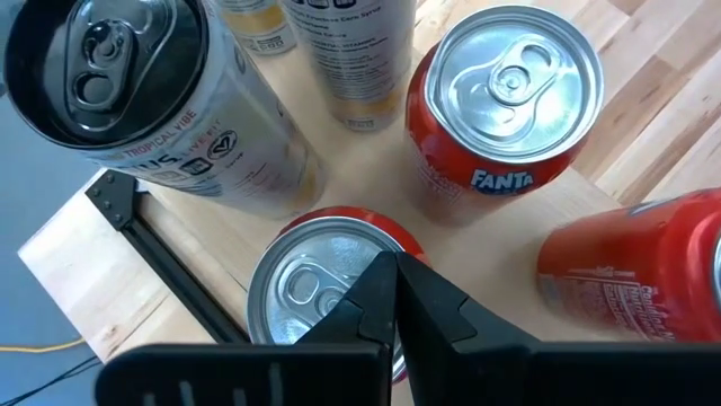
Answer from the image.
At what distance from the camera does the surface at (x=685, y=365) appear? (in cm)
3.5 centimetres from the camera.
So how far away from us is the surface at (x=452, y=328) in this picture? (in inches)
Roughly 2.5 inches.
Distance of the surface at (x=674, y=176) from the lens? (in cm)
It's about 36.0 centimetres away.
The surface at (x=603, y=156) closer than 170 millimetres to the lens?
No
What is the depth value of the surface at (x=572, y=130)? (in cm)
11.1 centimetres or so.
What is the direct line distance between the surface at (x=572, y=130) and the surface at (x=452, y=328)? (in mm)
roughly 82 millimetres
